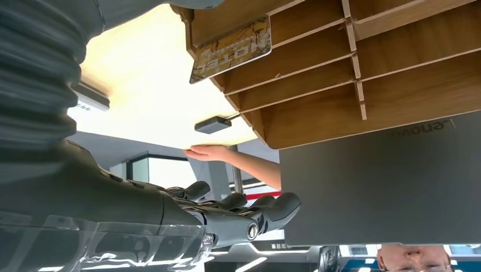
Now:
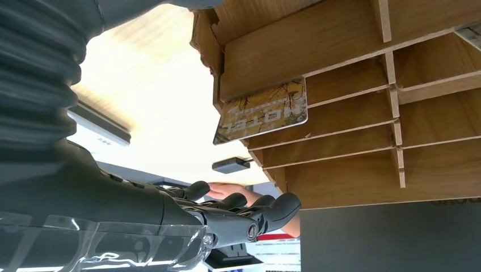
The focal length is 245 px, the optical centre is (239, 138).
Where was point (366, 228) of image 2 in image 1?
[337, 164]
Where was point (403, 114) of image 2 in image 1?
[360, 47]
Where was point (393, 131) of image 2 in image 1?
[352, 65]
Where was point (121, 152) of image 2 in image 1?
[101, 118]
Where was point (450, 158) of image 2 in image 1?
[404, 90]
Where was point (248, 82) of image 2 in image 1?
[218, 25]
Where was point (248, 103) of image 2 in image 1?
[219, 45]
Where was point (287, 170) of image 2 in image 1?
[263, 113]
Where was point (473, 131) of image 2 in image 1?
[419, 59]
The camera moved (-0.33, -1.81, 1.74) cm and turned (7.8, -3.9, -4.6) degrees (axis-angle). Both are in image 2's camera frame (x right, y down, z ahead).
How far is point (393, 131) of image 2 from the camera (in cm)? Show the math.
In image 1: (352, 65)
Lens distortion: small
Corrected for the turn = (352, 65) rotated by (-7.8, 3.9, 4.6) degrees = (374, 108)
Disparity in y = 108 - 131 = -23 px
Pixels from centre = 108 - 138 = -30 px
Depth = (focal length * move down - pixels from centre * move ahead) / disparity = (245 * (-1.81) - (-30) * 1.74) / (-23) = (-443.45 - (-52.2)) / (-23) = -391.25 / (-23) = 17.0 cm
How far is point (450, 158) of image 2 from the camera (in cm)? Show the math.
In image 1: (404, 90)
Lens distortion: small
Corrected for the turn = (404, 90) rotated by (-7.8, 3.9, 4.6) degrees = (429, 137)
Disparity in x = 429 - 450 = -21 px
Pixels from centre = 429 - 239 = 190 px
Depth = (focal length * move right - pixels from centre * move ahead) / disparity = (245 * (-0.33) - 190 * 1.74) / (-21) = (-80.85 - 330.6) / (-21) = -411.45 / (-21) = 19.6 cm
